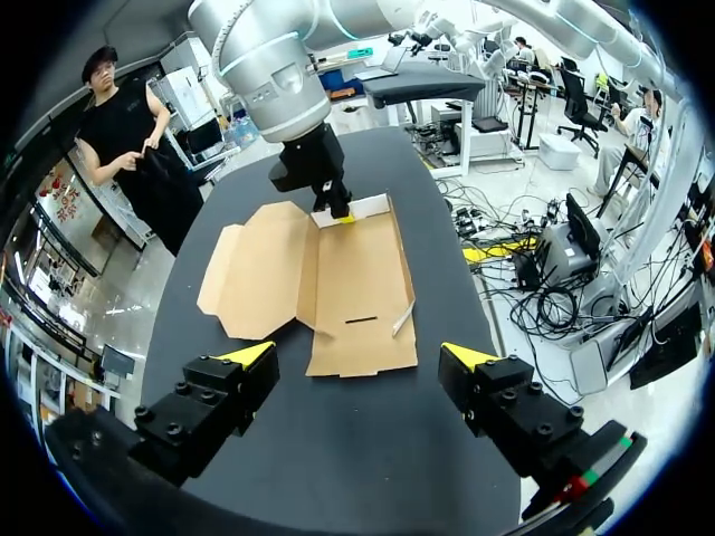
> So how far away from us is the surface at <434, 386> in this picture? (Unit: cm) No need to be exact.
roughly 24 cm
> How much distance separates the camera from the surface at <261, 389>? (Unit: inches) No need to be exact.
roughly 3 in
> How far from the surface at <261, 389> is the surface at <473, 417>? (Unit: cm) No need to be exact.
roughly 9 cm
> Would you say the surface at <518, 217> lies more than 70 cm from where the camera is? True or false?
true
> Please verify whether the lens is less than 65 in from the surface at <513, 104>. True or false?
false
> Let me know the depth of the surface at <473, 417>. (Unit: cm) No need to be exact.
roughly 7 cm
